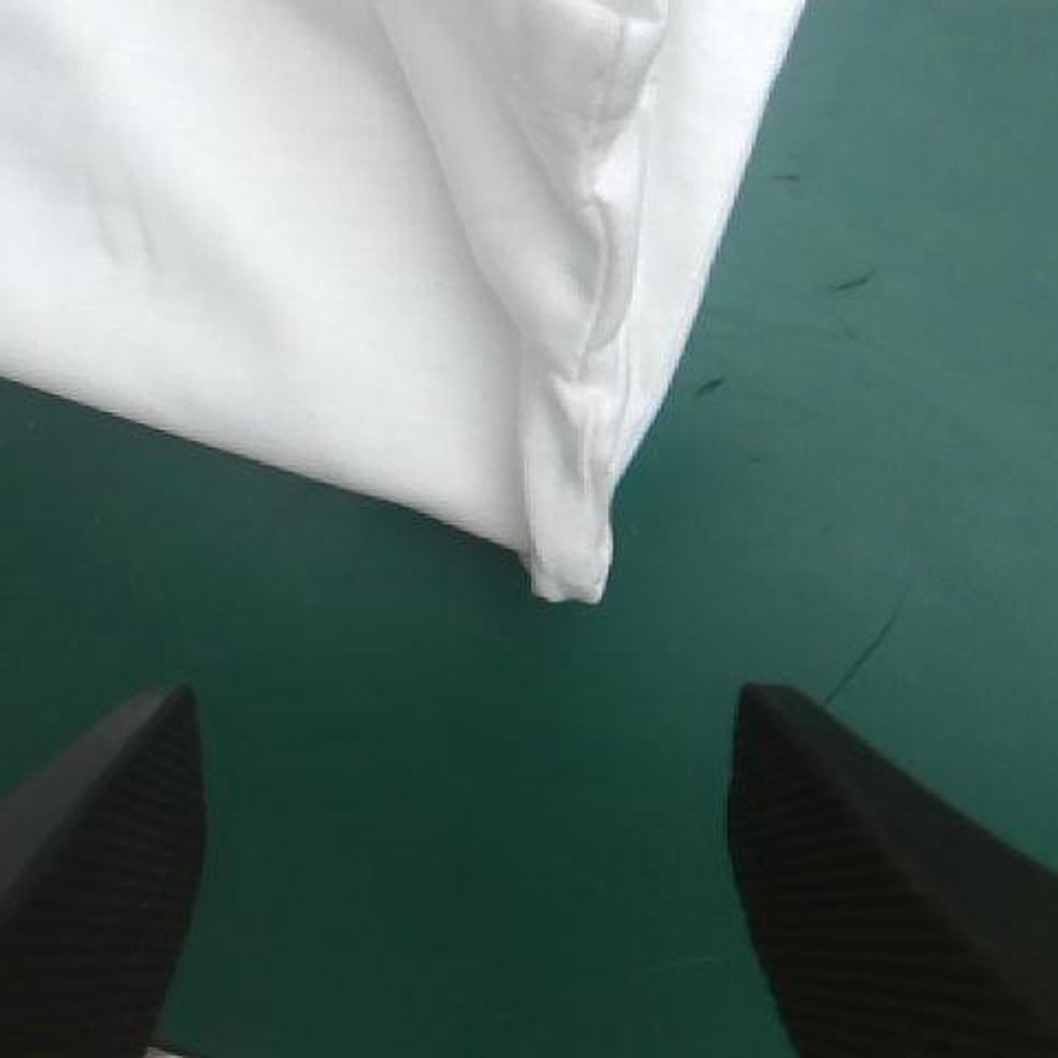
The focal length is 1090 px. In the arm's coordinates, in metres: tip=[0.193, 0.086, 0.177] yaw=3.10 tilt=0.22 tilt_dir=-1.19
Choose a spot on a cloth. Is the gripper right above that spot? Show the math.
Cloth: pixel (382, 247)
Where the gripper would land: (497, 551)
Gap right in the picture ≈ -0.025 m
Gap up in the picture ≈ 0.061 m
Picture right, in the arm's axes = (cos(yaw), sin(yaw)) = (cos(3.10), sin(3.10)) = (-0.999, 0.042)
Picture up, in the arm's axes = (-sin(yaw), cos(yaw)) = (-0.042, -0.999)
Move = gap right · picture right + gap up · picture up = -0.025 · (-0.999, 0.042) + 0.061 · (-0.042, -0.999) = (0.022, -0.062) m
Target = tip + move = (0.193, 0.086) + (0.022, -0.062) = (0.215, 0.024) m
Distance to move = √(0.022² + (-0.062)²) = 0.066 m
Lined up (within 0.02 m)? 0.066 ≥ 0.02, so no
